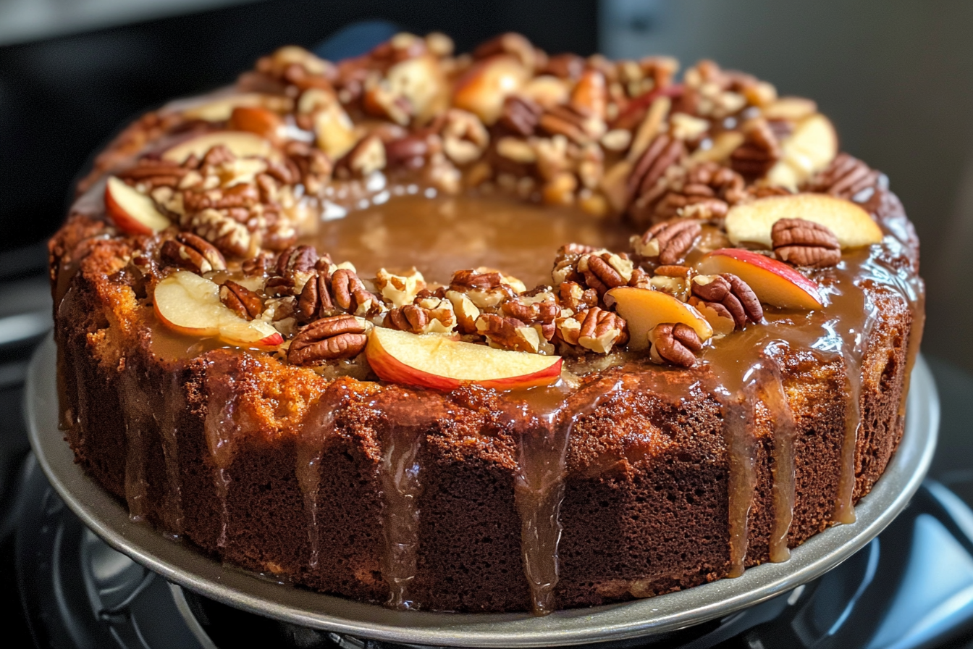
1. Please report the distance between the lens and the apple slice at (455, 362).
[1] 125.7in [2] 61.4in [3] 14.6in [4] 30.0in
[3] 14.6in
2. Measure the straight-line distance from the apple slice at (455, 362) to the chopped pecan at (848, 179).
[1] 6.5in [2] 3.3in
[1] 6.5in
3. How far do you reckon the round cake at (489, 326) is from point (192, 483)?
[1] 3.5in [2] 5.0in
[1] 3.5in
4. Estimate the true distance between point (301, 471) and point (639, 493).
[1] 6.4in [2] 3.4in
[2] 3.4in
